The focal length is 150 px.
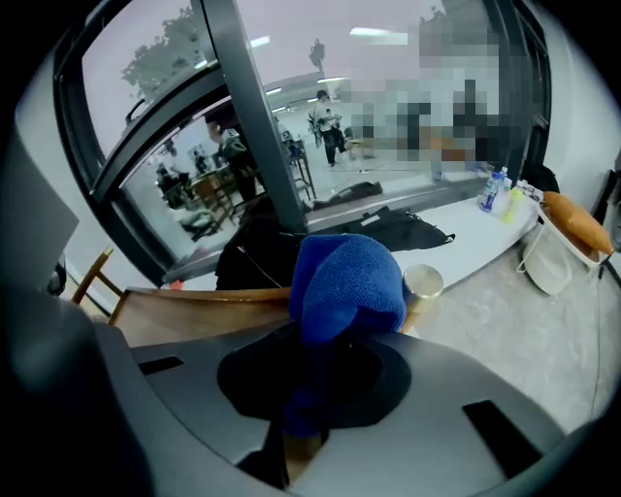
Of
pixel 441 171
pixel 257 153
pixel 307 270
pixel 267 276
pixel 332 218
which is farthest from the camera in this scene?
pixel 441 171

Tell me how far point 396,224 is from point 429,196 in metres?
0.36

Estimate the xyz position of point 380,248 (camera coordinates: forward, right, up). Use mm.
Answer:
(95, 43, 0)

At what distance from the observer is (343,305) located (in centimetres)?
7.8

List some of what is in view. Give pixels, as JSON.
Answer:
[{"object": "round brass-coloured cap", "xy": [422, 282]}]

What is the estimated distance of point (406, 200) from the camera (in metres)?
0.62

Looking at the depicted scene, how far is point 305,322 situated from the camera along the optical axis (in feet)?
0.28

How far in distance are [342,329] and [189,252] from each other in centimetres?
121.0

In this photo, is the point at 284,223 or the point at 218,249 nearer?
the point at 284,223

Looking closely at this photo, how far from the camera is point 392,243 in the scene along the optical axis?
0.49 metres

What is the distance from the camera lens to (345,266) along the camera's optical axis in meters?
0.09

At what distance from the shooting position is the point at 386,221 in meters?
0.50

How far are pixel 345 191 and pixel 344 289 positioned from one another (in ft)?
2.54

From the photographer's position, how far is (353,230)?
538 mm

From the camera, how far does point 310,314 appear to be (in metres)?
0.09

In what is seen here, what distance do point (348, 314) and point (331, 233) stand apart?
54.5 cm

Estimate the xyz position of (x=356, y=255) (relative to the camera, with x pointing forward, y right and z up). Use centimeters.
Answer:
(9.1, 2.5, -0.5)
